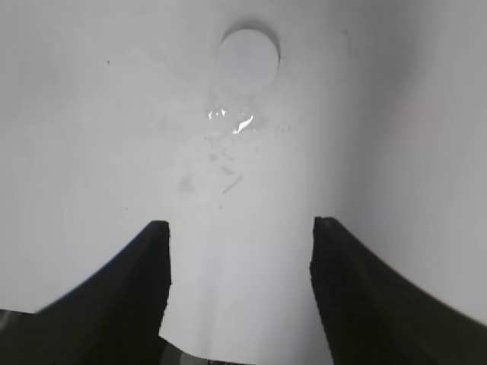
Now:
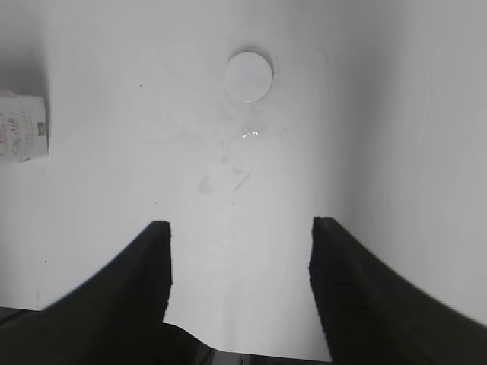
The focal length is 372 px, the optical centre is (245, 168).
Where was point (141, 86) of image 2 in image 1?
[110, 61]
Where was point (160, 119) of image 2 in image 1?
[135, 104]
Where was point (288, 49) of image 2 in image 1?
[300, 27]
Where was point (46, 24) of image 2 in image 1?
out of view
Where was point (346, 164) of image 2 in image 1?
[357, 171]
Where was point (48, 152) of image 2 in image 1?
out of view
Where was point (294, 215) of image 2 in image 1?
[290, 224]
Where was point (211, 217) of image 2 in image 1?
[194, 220]
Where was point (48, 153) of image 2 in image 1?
out of view
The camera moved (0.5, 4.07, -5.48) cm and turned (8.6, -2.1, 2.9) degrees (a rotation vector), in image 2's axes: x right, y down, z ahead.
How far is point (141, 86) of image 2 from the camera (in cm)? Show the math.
In image 1: (110, 61)
Lens distortion: small
With the camera's turn undone = (110, 61) rotated by (-8.6, 2.1, -2.9) degrees = (125, 127)
Shift in y = 127 − 86 = 41 px
Pixels from centre = 127 − 168 = -41 px
Depth = (focal length × move down − pixels from centre × move ahead) / shift = (372 × 4.07 − (-41) × (-5.48)) / 41 = (1514.04 − 224.68) / 41 = 1289.36 / 41 = 31.4 cm
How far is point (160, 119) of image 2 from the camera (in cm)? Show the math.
In image 1: (135, 104)
Lens distortion: small
With the camera's turn undone = (135, 104) rotated by (-8.6, 2.1, -2.9) degrees = (149, 166)
Shift in y = 166 − 119 = 47 px
Pixels from centre = 166 − 168 = -2 px
Depth = (focal length × move down − pixels from centre × move ahead) / shift = (372 × 4.07 − (-2) × (-5.48)) / 47 = (1514.04 − 10.96) / 47 = 1503.08 / 47 = 32.0 cm
